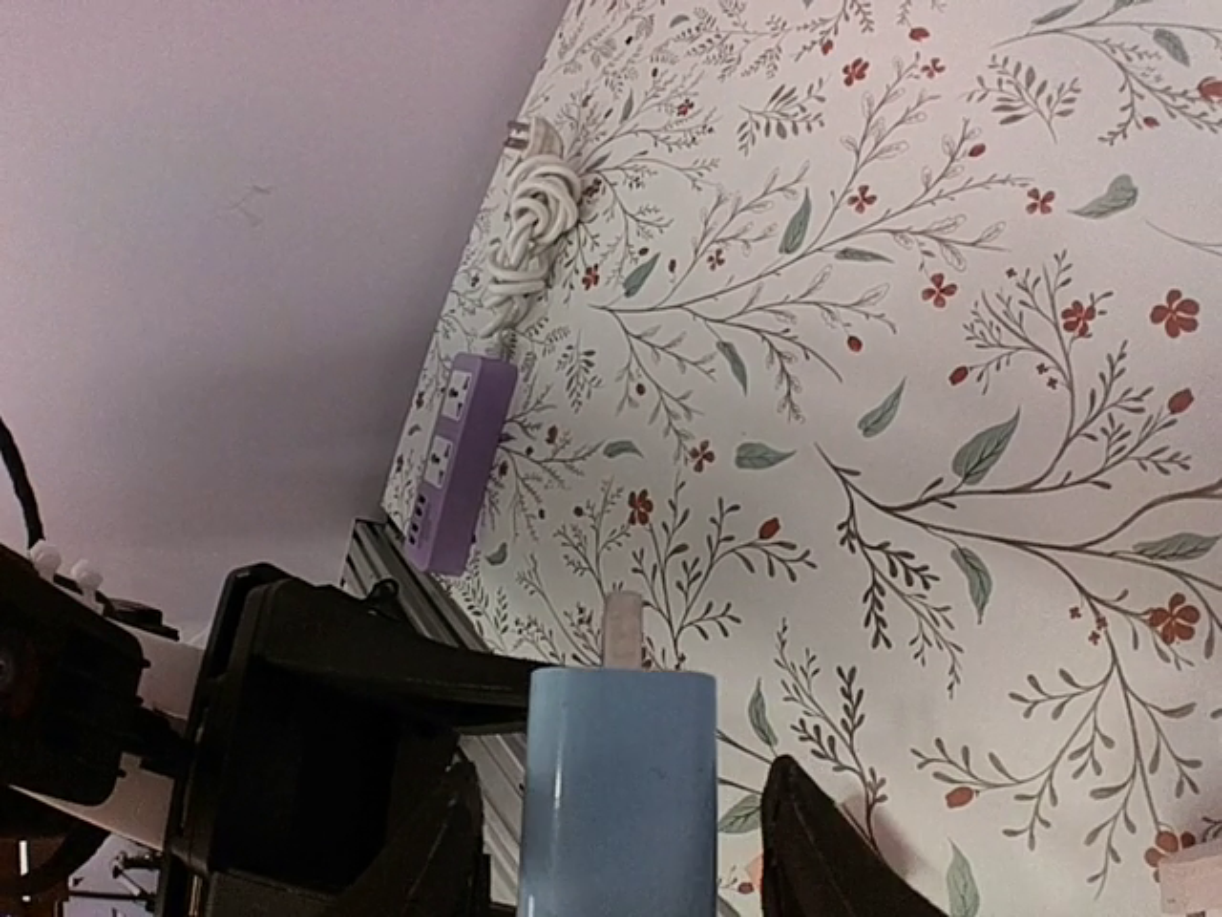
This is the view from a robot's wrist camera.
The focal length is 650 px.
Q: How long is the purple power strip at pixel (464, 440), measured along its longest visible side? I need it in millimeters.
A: 154
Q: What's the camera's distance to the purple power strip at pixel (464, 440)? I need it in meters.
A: 0.441
